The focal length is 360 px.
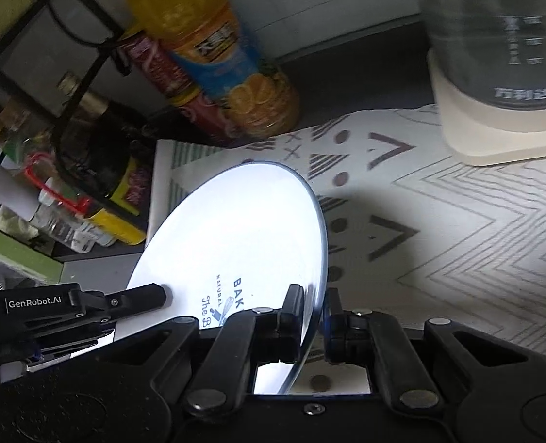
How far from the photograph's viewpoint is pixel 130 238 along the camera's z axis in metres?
0.43

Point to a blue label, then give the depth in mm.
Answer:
(203, 33), 300 mm

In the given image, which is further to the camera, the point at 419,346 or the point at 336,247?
the point at 336,247

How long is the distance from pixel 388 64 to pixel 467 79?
0.505ft

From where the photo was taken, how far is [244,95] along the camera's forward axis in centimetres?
36.3

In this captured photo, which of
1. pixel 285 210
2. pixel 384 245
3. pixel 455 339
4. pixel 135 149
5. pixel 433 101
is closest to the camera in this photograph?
pixel 455 339

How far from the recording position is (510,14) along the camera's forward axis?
150 mm

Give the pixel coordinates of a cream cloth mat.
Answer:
(498,227)

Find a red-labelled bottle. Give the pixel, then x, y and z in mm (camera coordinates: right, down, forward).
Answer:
(158, 77), at (-138, -165, 385)

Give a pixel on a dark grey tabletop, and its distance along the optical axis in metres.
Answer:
(353,48), 0.369 metres

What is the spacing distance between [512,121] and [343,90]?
0.661 ft

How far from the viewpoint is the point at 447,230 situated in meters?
0.26

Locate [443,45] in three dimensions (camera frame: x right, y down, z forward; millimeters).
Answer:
(123, -131, 222)

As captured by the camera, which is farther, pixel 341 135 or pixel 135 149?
pixel 135 149

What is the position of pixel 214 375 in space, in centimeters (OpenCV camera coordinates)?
(-1.2, 3.0, 6.6)

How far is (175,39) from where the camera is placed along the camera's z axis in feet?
1.00

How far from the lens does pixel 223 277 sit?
0.662 ft

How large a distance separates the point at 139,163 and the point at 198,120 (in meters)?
0.09

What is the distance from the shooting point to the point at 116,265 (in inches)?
19.76

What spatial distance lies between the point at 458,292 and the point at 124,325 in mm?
240

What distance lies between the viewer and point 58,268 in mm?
602
